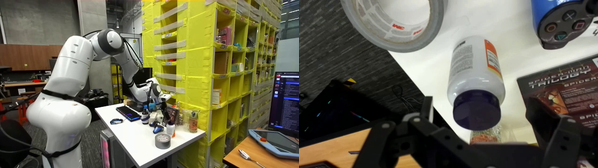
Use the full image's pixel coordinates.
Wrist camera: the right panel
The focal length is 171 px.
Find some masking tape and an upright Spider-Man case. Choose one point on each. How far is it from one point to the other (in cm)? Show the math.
Masking tape: pixel (408, 45), depth ≈ 19.9 cm
Upright Spider-Man case: pixel (562, 93), depth ≈ 22.3 cm
Gap in the image plane ≈ 20.3 cm
Depth gap = 22.3 - 19.9 = 2.4 cm
Distance = √(gap in the image plane² + depth gap²) = √(20.3² + 2.4²) = 20.4 cm
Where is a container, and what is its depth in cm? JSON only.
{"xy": [474, 68], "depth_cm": 17.1}
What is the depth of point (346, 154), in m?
0.619
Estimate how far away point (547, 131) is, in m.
0.129
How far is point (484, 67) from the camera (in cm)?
17.1
